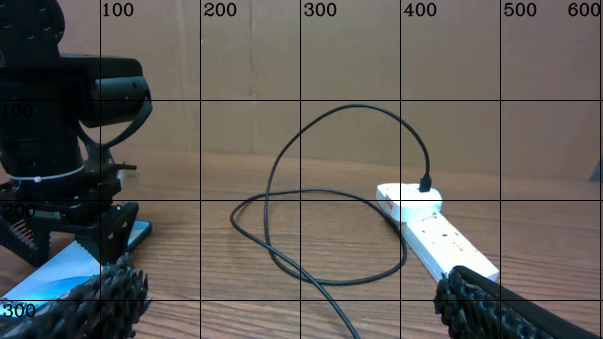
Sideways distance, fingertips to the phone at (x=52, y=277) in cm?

left 26.0

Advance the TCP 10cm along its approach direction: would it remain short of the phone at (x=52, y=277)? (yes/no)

yes

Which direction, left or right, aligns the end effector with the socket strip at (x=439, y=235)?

right

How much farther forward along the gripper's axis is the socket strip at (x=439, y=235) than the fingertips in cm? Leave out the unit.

23.2

